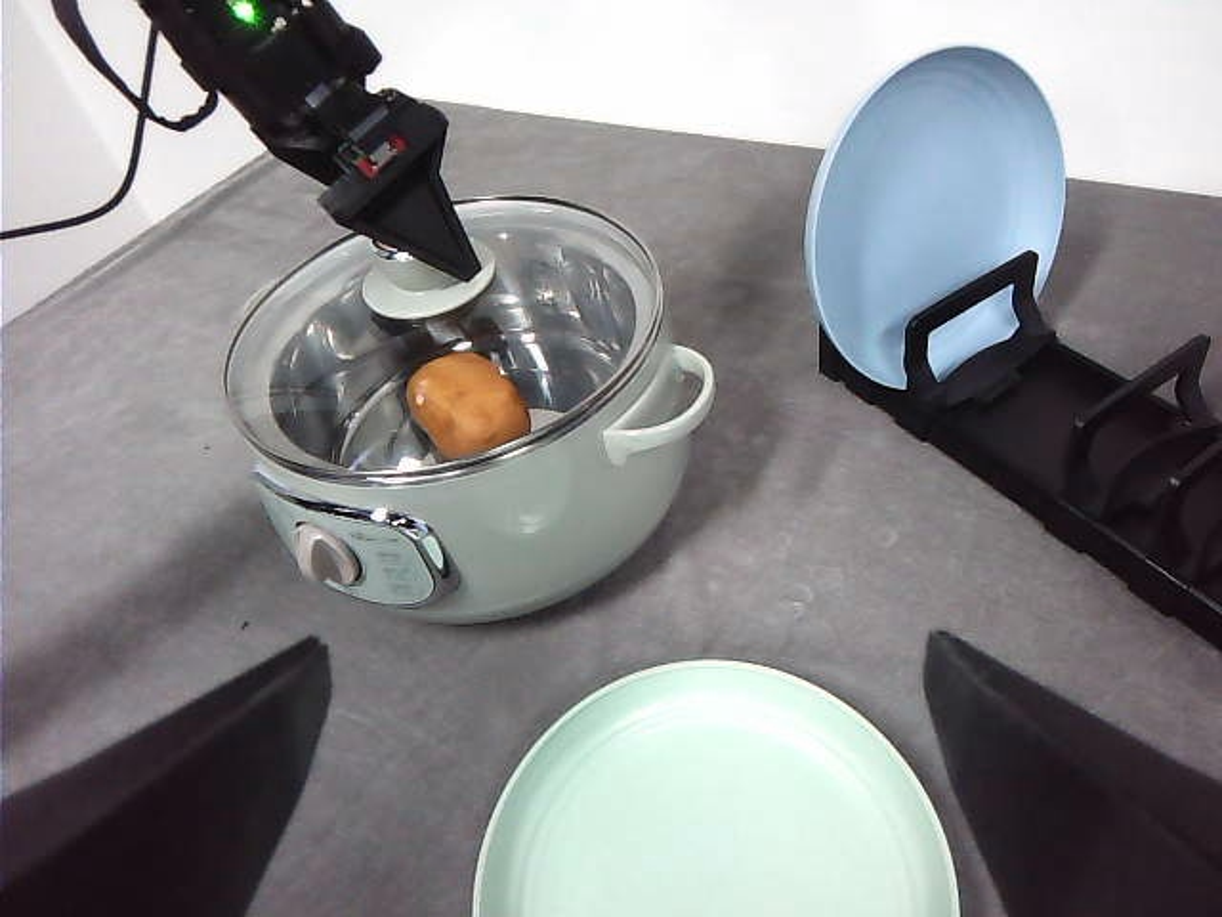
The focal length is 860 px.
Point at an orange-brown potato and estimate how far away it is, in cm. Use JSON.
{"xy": [468, 409], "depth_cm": 48.3}
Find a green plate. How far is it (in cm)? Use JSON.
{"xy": [701, 788], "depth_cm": 40.5}
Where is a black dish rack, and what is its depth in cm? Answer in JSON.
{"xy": [1110, 463], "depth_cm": 49.2}
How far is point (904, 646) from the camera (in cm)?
44.9
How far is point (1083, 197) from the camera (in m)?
0.69
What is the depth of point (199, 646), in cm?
51.5
